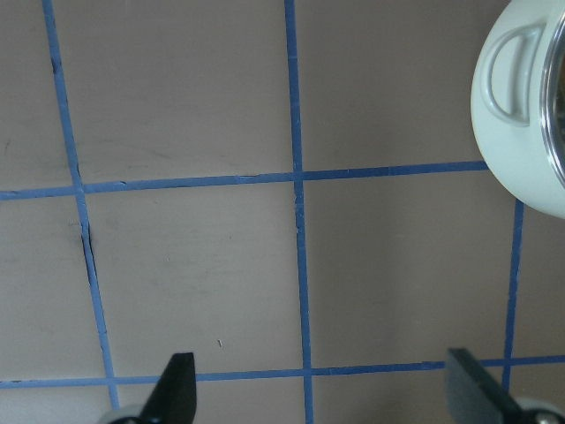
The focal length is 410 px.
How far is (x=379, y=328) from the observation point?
476mm

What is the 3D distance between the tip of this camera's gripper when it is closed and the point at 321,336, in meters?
0.332

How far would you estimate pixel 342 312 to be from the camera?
18.59 inches

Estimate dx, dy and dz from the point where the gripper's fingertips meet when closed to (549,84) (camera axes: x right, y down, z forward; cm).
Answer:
(17.9, -15.1, 13.4)

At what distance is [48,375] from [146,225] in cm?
23.3

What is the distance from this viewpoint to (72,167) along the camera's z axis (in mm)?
438

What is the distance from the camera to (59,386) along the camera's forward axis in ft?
1.633

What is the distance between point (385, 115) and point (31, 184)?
1.267 feet

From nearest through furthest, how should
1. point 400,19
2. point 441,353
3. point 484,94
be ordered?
1. point 484,94
2. point 400,19
3. point 441,353

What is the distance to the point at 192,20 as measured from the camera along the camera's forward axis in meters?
0.405

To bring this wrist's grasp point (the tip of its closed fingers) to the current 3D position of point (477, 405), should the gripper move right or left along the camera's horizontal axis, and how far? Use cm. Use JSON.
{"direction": "right", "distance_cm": 4.5}

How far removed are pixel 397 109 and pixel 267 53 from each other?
5.69 inches

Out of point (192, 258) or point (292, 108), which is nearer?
point (292, 108)

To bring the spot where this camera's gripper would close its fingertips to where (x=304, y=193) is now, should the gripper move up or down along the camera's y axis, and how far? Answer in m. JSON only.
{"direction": "up", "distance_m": 0.077}

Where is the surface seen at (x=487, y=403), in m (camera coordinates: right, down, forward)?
(0.056, 0.054, 0.113)

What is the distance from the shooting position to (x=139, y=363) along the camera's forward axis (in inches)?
19.27

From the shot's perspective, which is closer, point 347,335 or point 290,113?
point 290,113

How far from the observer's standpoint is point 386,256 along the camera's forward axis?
1.498ft

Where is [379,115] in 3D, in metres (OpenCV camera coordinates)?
(0.096, -0.099, 0.423)

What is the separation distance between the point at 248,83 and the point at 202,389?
36.1 centimetres

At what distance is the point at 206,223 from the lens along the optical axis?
450 mm

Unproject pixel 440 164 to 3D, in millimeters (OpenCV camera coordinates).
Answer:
(163, -49, 434)

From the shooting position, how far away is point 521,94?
12.57 inches

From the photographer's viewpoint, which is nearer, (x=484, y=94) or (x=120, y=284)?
(x=484, y=94)

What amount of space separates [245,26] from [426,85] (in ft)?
0.630

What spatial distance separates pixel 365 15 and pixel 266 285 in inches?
11.90

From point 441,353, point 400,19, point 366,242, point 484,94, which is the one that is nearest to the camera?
point 484,94
